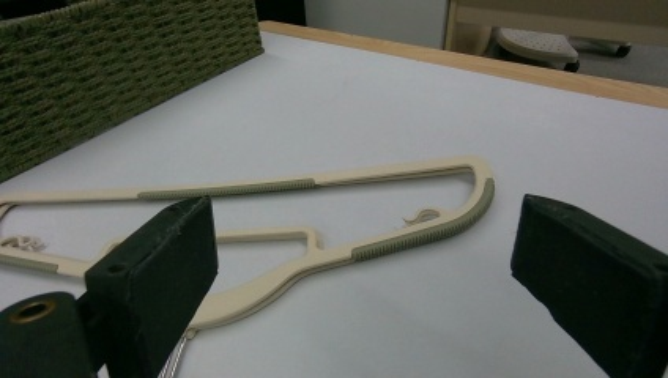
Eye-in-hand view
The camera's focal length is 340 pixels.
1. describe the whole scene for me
a white table with a wooden edge fills most of the view, and a cream plastic hanger with ribbed grey-green grips lies flat on it. a woven green container stands at the upper left, and dark gripper fingers poke in from both sides. past the table's far edge there's some wooden furniture and part of what looks like a pale chair with dark feet.
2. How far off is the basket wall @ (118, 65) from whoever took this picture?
36.4 centimetres.
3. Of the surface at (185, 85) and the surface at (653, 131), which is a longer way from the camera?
The surface at (185, 85).
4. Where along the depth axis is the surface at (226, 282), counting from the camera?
21.9 centimetres.
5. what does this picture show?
a cream hanger with ribbed grey-green strips lies on a white tabletop between two dark gripper fingers, with a woven green container behind it.
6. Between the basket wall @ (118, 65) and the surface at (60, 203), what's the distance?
16.1 centimetres.
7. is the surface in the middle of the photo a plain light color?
yes, it's whitish
